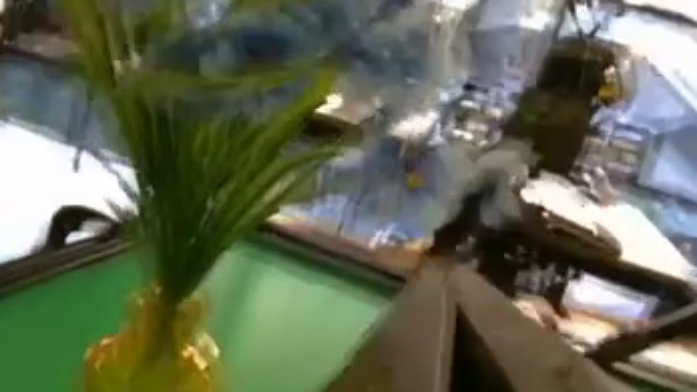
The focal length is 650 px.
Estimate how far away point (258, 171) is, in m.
0.255
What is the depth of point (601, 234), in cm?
114.8
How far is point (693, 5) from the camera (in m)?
3.113
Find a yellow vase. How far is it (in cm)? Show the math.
Position in the image: (155, 372)
Opposite edges: (85, 357), (217, 357)
Apparent span = 217 - 85 = 132 px
True span ≈ 6.0 cm
Distance = focal length × true span / apparent span = 650 × 6.0 / 132 = 29.5 cm
